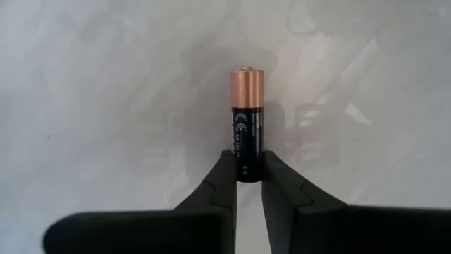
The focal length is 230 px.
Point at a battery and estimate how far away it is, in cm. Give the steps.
Position in the image: (246, 77)
Endpoints: (246, 67), (246, 182)
Apparent size = 182 - 67 = 115 px
True size ≈ 4.6 cm
Distance from the camera = focal length · true size / apparent size = 230 · 4.6 / 115 = 9.2 cm
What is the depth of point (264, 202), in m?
0.090
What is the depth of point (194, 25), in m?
0.086
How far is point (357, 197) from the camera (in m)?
0.105
